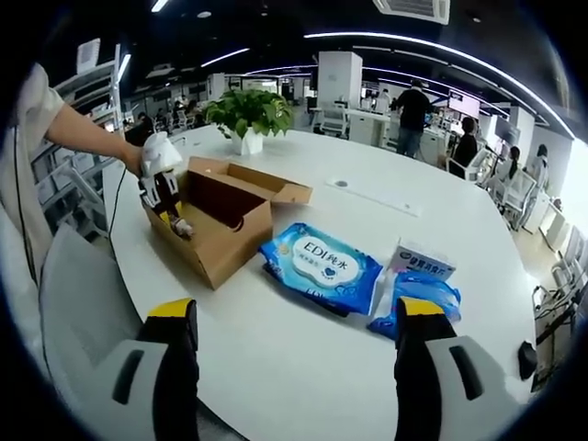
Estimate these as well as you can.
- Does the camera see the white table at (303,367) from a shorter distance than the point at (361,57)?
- yes
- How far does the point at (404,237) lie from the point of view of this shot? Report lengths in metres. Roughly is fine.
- 0.38 m
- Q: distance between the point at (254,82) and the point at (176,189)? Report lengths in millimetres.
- 6711 mm
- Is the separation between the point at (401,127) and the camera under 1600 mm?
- no
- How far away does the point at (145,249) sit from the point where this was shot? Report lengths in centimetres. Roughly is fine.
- 33 cm
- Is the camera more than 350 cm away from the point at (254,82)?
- yes
